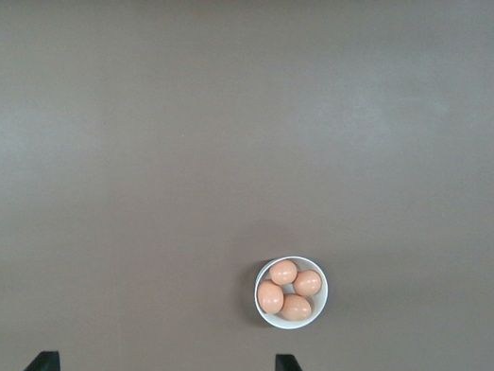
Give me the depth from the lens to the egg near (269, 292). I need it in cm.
Close to 57.6cm.
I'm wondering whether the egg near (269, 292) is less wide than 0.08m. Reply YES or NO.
YES
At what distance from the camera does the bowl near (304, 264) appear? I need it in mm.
It's about 598mm away.
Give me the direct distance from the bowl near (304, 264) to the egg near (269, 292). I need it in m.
Roughly 0.078m in a straight line.
